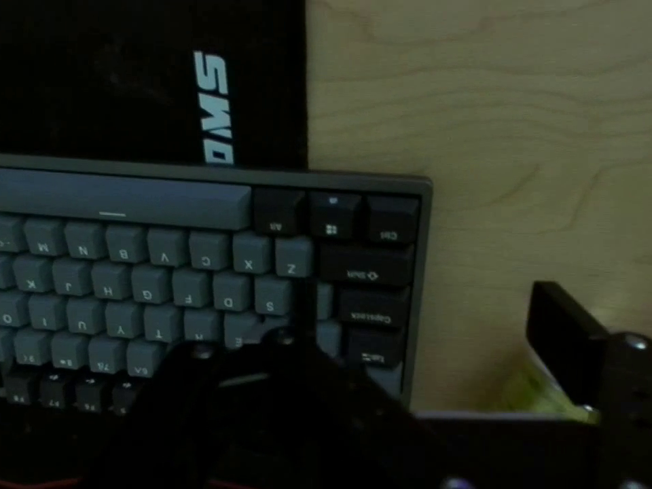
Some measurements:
When point (125, 388) and point (405, 58) are compared by camera distance, the farther is point (125, 388).
The distance of point (47, 199) from point (405, 58) is about 0.172 m.
The real-world distance between point (131, 293) and point (377, 138) is approximately 0.140 m.
Along the camera's viewing axis, point (423, 339) is 0.262 m out.
The Euclidean distance from point (125, 388) to point (79, 242) measures 0.079 m.
Point (47, 199) lies at roughly 0.230 m from the camera.
The distance from the camera to point (131, 293) is 0.245 m.
Point (79, 242) appears at a camera distance of 0.234 m.
